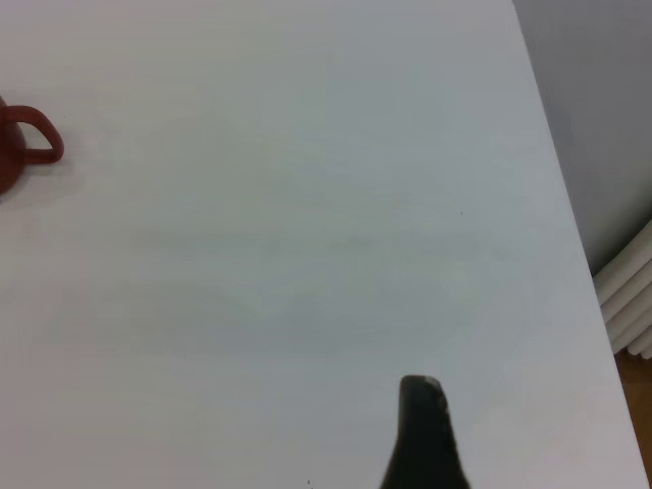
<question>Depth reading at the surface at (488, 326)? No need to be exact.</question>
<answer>52 cm</answer>
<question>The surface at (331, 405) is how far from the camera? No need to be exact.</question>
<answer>47 cm</answer>
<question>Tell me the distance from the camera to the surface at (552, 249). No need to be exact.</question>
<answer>57 cm</answer>
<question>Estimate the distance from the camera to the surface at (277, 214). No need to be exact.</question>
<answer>56 cm</answer>
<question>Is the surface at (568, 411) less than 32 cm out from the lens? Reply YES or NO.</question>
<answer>NO</answer>
